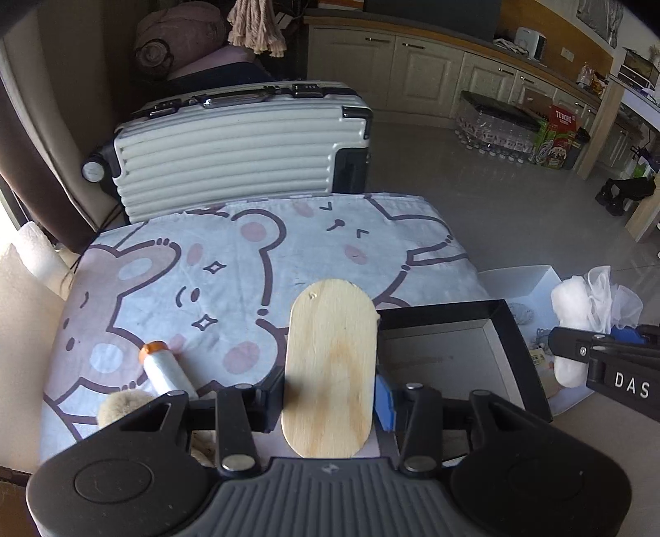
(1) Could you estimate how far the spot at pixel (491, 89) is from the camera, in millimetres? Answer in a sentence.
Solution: The photo places the spot at pixel (491, 89) at a depth of 1122mm.
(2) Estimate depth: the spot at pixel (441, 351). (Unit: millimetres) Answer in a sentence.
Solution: In camera coordinates, the spot at pixel (441, 351) has a depth of 390mm.
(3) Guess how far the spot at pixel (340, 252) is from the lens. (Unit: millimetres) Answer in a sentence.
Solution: Looking through the camera, the spot at pixel (340, 252) is about 487mm away.
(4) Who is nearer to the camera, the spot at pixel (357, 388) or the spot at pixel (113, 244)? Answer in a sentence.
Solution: Looking at the spot at pixel (357, 388) and the spot at pixel (113, 244), the camera sits closer to the spot at pixel (357, 388).
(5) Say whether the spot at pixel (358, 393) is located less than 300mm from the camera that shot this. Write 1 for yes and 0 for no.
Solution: 1
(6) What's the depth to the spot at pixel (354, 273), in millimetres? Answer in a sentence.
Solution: The camera sees the spot at pixel (354, 273) at a depth of 463mm.
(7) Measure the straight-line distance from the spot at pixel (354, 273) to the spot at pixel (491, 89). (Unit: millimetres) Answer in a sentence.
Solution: The actual distance between the spot at pixel (354, 273) and the spot at pixel (491, 89) is close to 1450mm.
